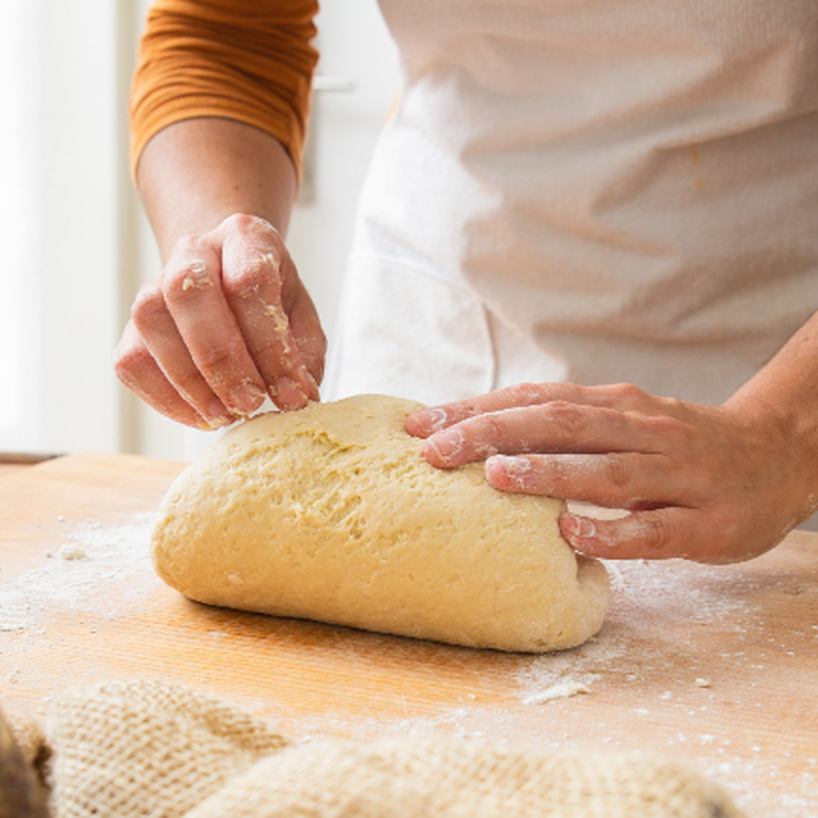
What's the camera's distance to the bread dough seen at (372, 534) in centimetres? Roughly is fine.
Answer:
The depth is 69 cm.
What's the camera's distance to the wooden cutting board seen at (656, 671) in centimetres? Roughly is fine.
Answer:
The depth is 67 cm.
Let me know the length of the bread dough seen at (372, 534). Measure in centimetres. Roughly is fine.
Answer:
Roughly 19 cm at its longest.
